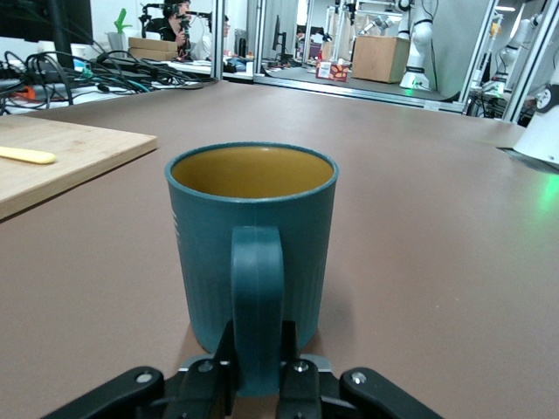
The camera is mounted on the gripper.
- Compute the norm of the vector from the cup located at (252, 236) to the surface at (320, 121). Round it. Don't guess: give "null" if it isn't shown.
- about 0.75 m
